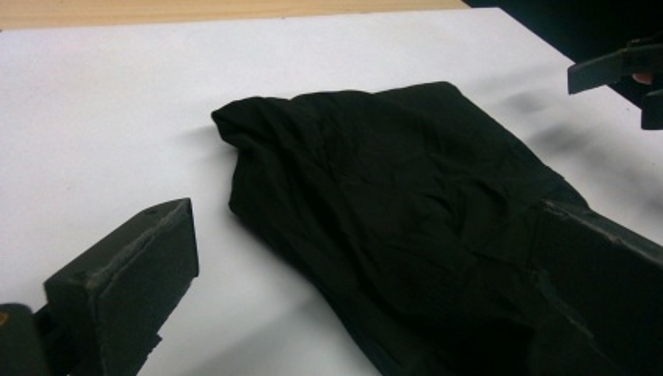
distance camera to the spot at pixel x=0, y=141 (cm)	16.3
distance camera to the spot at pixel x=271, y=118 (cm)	17.5
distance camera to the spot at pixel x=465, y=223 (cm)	19.8
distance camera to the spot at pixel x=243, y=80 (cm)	24.0
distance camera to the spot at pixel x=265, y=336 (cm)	14.2
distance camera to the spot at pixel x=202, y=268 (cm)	15.3
